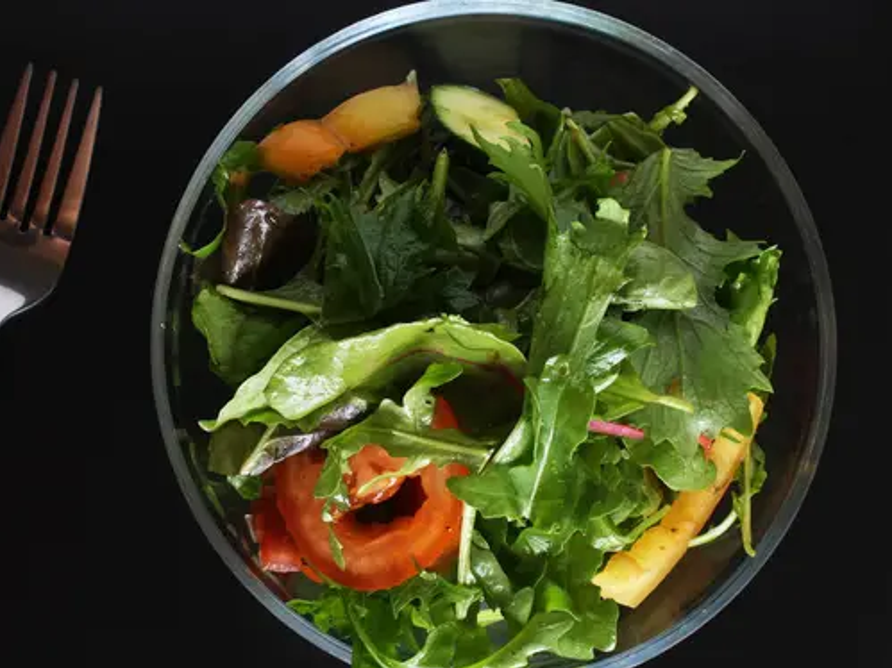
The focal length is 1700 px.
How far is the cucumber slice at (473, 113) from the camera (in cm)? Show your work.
Opposite edges: (430, 95), (528, 141)
True size ≈ 2.4 cm
Size in the image = √((528 − 430)² + (141 − 95)²) = 108 px
Depth = focal length × true size ÷ size in the image = 1700 × 2.4 ÷ 108 = 37.8 cm
